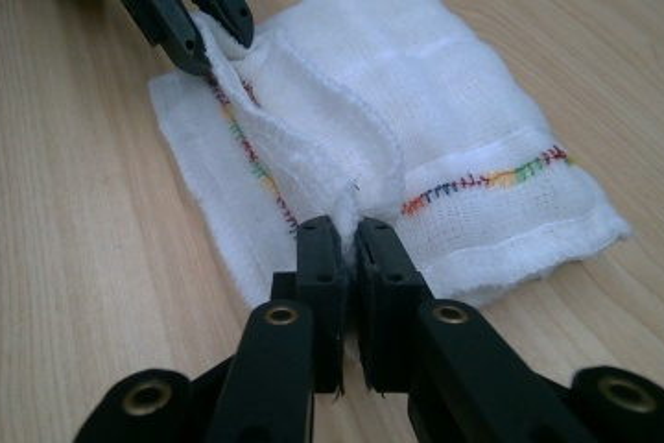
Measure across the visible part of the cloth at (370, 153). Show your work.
Physical size ≈ 14.4 cm
Opposite edges: (174, 153), (567, 153)
Apparent size = 567 − 174 = 393 px
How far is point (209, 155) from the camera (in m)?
0.161
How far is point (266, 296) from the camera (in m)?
0.127
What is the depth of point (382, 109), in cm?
12.9
